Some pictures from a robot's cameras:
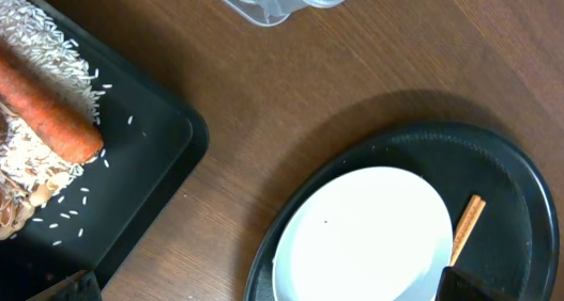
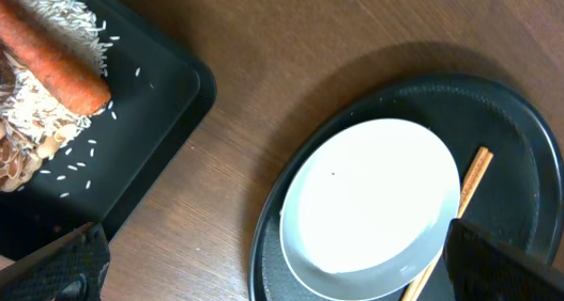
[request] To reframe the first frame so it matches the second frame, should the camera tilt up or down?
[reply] down
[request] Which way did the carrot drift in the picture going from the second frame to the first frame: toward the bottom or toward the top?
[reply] toward the bottom
